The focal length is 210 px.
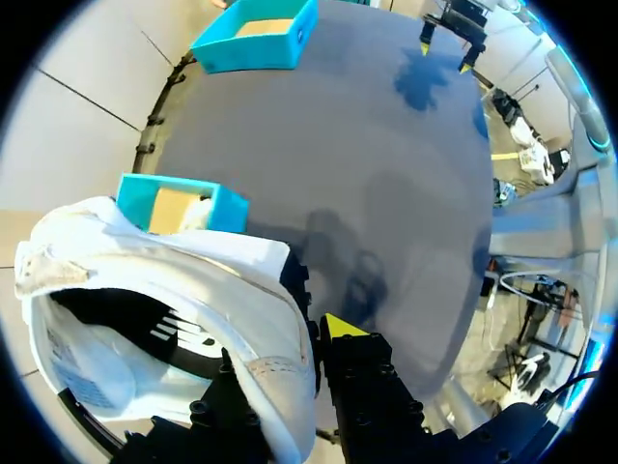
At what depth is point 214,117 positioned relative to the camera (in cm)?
44.6

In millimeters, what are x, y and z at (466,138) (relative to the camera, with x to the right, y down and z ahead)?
(467, -287, 409)

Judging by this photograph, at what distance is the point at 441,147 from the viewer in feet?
1.359

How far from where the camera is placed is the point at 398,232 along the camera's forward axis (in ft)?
1.370

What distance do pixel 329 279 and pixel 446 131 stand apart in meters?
0.510

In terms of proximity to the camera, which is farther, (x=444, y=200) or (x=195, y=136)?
(x=195, y=136)

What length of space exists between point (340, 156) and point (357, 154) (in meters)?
0.041

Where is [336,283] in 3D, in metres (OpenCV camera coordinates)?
(0.062, 0.099, 0.423)

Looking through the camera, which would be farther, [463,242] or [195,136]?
[195,136]

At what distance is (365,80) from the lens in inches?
16.84

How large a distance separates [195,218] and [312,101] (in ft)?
1.287

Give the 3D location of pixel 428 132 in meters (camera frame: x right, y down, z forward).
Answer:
(0.317, -0.272, 0.417)

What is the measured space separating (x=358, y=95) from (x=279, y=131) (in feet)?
0.767

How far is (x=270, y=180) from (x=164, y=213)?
0.989 ft

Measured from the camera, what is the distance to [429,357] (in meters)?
0.404

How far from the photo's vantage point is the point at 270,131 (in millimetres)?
436

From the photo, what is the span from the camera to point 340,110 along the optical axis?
429 mm

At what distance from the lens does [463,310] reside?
40.1 cm

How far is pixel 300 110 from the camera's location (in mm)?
434

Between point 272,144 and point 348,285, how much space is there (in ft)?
1.178
